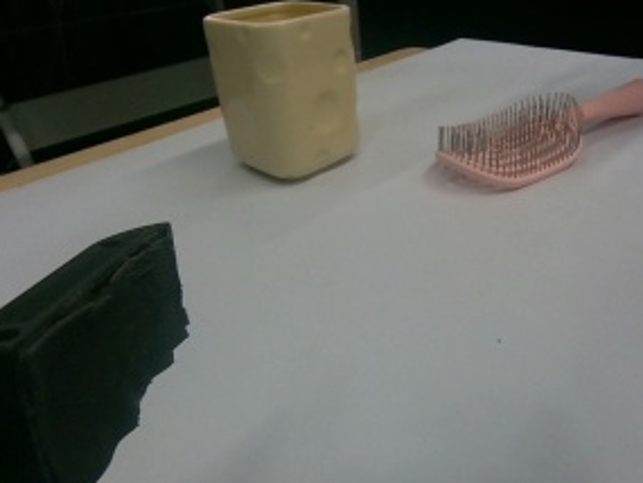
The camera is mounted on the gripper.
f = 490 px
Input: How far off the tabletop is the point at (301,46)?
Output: 9.5 cm.
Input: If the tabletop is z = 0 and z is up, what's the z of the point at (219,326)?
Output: 0.0 cm.
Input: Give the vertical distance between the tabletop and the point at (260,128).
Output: 4.2 cm.
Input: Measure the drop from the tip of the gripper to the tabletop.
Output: 9.4 cm.
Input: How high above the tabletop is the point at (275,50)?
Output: 9.6 cm.
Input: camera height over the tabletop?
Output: 16.1 cm.
